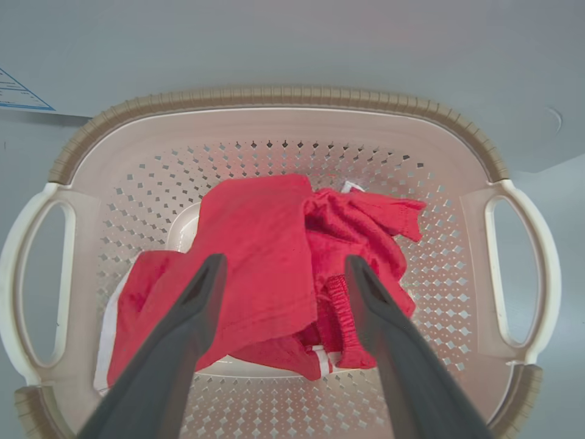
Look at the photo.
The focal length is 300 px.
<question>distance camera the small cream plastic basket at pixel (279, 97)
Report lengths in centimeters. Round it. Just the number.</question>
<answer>19</answer>
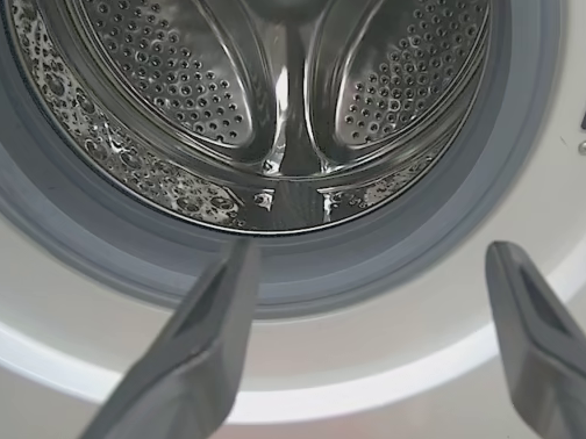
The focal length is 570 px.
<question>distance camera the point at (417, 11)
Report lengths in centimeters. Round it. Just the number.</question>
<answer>61</answer>
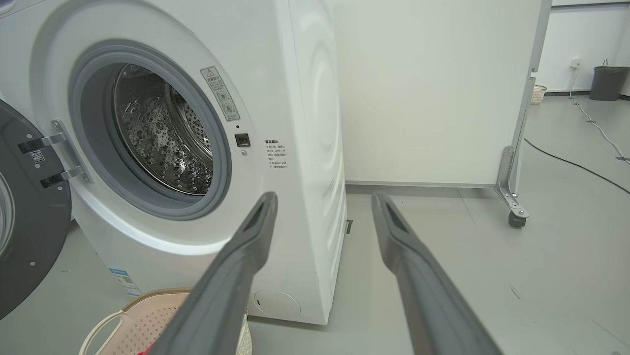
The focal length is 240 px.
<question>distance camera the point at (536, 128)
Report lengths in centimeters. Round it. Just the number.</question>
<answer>177</answer>
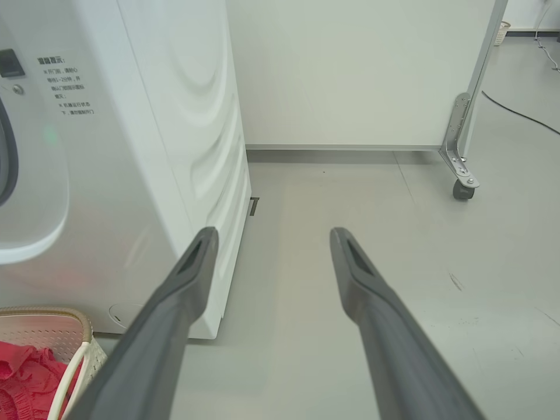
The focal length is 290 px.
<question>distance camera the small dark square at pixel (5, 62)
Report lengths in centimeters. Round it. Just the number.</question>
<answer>22</answer>
